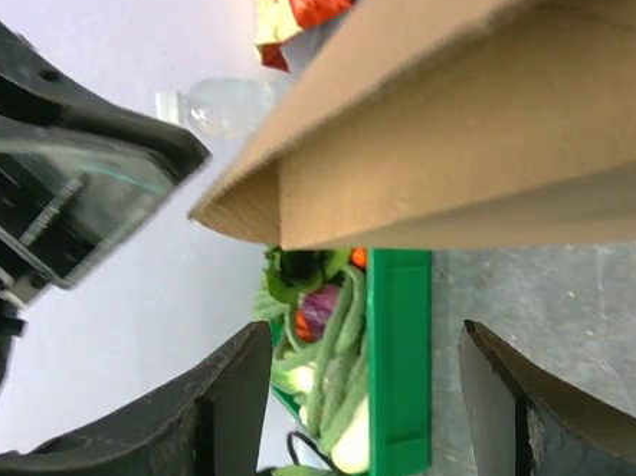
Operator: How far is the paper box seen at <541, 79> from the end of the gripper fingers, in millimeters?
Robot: 80 mm.
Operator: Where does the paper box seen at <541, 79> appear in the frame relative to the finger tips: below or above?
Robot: Above.
